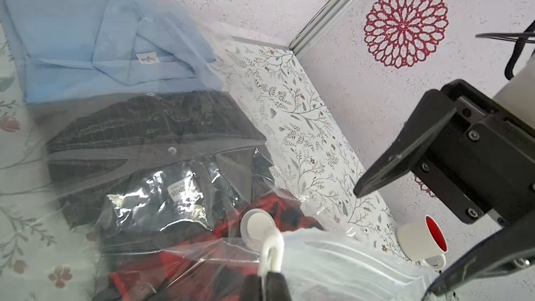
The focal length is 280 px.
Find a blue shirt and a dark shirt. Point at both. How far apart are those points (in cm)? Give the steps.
Blue shirt: at (72, 26), depth ≈ 37.2 cm
Dark shirt: at (151, 126), depth ≈ 36.8 cm
Offset in the image plane ≈ 16.4 cm
Depth offset = 37.2 − 36.8 = 0.4 cm
Total distance = √(offset in the image plane² + depth offset²) = √(16.4² + 0.4²) = 16.4 cm
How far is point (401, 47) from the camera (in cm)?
76.4
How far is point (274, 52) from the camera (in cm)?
73.0
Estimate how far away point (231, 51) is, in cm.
60.1
